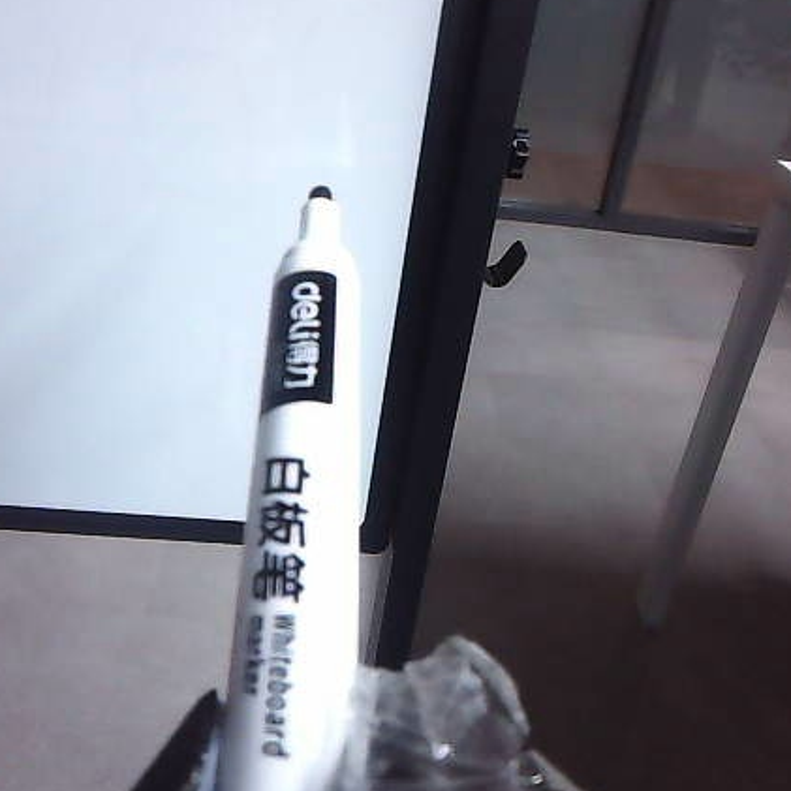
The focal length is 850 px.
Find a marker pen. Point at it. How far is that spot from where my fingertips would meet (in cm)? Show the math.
Where the fingertips would meet: at (297, 707), depth ~ 9.6 cm
Marker pen: at (294, 508), depth ~ 9.9 cm
Ahead = object depth - fingertip depth = 9.9 - 9.6 = 0.3 cm
Right of the fingertips ~ -0.1 cm
Down from the fingertips ~ -2.2 cm
Straight-line distance = sqrt(ahead**2 + right**2 + down**2) = sqrt(0.3**2 + (-0.1)**2 + (-2.2)**2) = 2.2 cm
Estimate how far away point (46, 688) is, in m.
1.200
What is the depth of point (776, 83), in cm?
297.5
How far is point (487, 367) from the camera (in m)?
2.210
